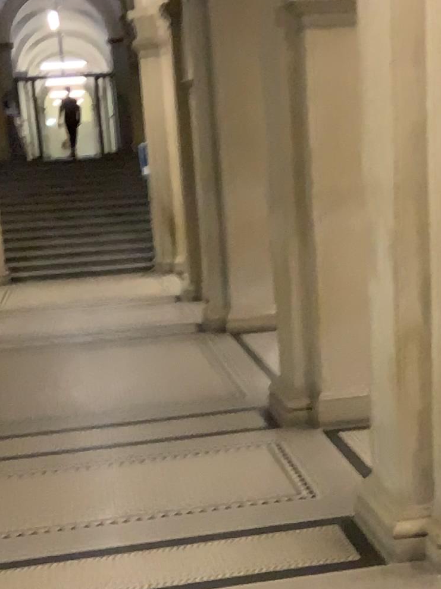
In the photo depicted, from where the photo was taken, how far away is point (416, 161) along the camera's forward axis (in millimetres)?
4689

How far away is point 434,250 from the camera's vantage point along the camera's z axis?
465 cm

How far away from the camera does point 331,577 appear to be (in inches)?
190

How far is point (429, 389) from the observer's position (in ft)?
15.7

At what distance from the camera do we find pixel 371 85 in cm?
483
